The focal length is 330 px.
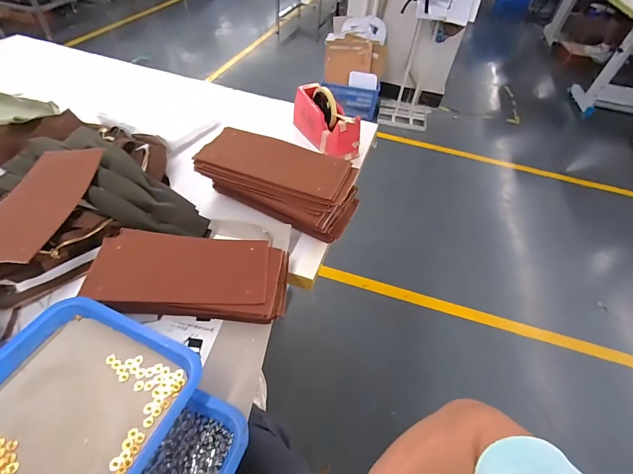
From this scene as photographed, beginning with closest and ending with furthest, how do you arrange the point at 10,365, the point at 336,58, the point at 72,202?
the point at 10,365 → the point at 72,202 → the point at 336,58

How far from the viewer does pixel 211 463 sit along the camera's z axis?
1.220 ft

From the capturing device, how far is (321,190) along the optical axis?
0.53 m

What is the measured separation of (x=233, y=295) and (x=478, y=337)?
1.25 m

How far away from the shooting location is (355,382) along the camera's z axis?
1.52m

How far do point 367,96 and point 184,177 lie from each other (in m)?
1.69

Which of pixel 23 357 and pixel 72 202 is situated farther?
pixel 72 202

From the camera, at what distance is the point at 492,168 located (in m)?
2.47

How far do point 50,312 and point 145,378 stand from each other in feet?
0.47

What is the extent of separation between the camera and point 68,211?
511 millimetres

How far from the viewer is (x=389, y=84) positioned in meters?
2.14

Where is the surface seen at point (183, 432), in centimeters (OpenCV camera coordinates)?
(-15.6, 23.0, 39.0)

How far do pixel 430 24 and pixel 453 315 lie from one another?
152.7 cm

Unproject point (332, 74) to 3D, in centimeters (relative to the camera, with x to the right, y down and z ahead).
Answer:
(9.9, -101.4, 207.2)

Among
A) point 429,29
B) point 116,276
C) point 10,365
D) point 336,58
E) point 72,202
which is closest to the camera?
point 10,365

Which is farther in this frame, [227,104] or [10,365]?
[227,104]

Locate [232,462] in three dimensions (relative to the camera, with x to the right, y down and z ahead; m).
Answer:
(-0.093, 0.248, 0.364)

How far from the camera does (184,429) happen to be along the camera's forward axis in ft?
1.28

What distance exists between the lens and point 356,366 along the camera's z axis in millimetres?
1530

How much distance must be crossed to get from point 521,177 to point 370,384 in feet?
5.80

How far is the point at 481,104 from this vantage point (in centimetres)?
247.7

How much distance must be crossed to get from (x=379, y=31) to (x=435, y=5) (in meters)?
0.37

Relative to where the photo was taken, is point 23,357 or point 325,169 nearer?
point 23,357
